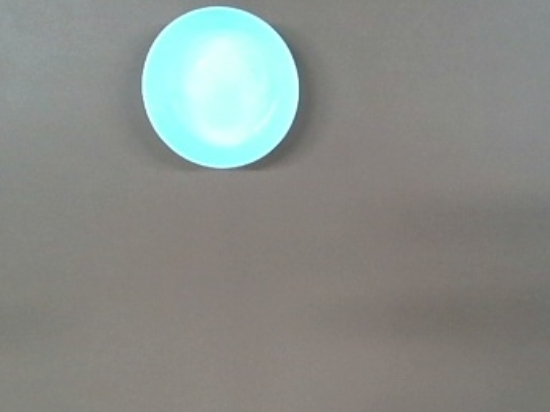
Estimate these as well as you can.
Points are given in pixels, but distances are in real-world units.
distance pixel (18, 228) to pixel (250, 245) = 20.5 cm
point-to-point distance pixel (11, 271)–pixel (251, 204) = 22.4 cm
measured depth of pixel (21, 43) = 52.1 cm
pixel (251, 204) depth estimate = 54.5 cm
depth of pixel (250, 245) = 55.2 cm
camera depth of pixel (24, 93) = 52.8 cm
measured depth of pixel (18, 228) = 54.9 cm
